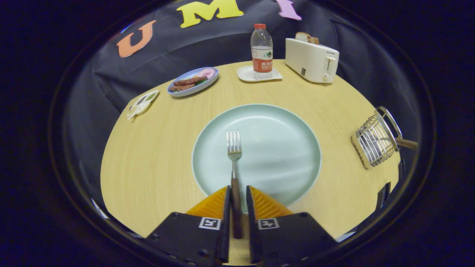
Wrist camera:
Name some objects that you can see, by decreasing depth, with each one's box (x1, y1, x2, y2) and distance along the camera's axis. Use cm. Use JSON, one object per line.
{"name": "blue plate", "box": [167, 67, 219, 97], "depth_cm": 43.1}
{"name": "white square plate", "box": [237, 66, 283, 82], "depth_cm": 38.0}
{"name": "light green plate", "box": [192, 104, 321, 213], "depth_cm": 18.8}

